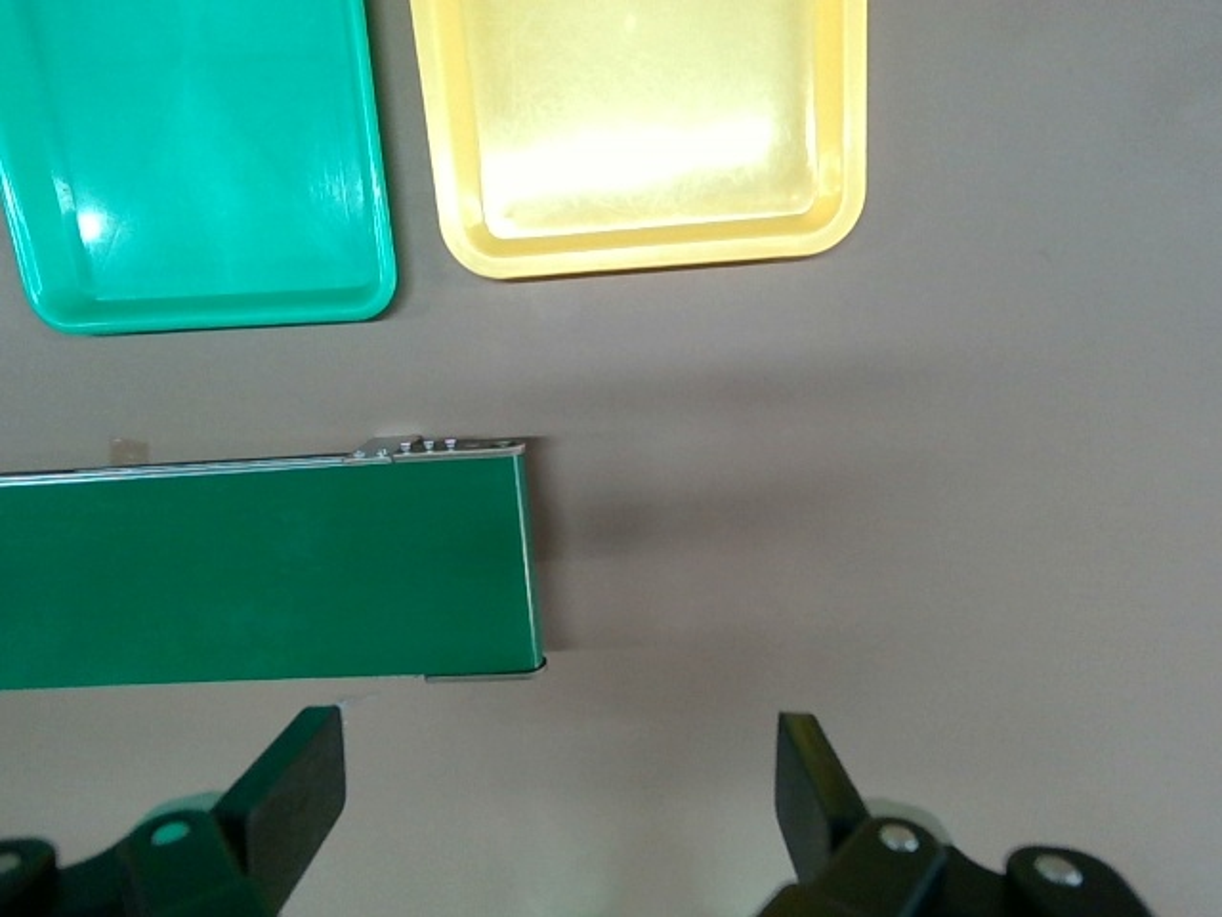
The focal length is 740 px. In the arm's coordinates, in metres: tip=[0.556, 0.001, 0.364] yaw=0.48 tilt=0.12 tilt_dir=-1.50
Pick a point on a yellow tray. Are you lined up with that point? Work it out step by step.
Yellow tray: at (613, 134)
Going straight down, the gripper lands at: (621, 428)
Error right in the picture ~ -0.002 m
Error up in the picture ~ 0.193 m
Picture right, in the arm's axes = (cos(yaw), sin(yaw)) = (cos(0.48), sin(0.48)) = (0.887, 0.462)
Picture up, in the arm's axes = (-sin(yaw), cos(yaw)) = (-0.462, 0.887)
Move = error right * picture right + error up * picture up = -0.002 * (0.887, 0.462) + 0.193 * (-0.462, 0.887) = (-0.091, 0.170) m
Target = tip + move = (0.556, 0.001) + (-0.091, 0.170) = (0.465, 0.171) m
Length of the move = sqrt((-0.091)**2 + 0.170**2) = 0.193 m
Lined up (within 0.02 m)? 0.193 >= 0.02, so no
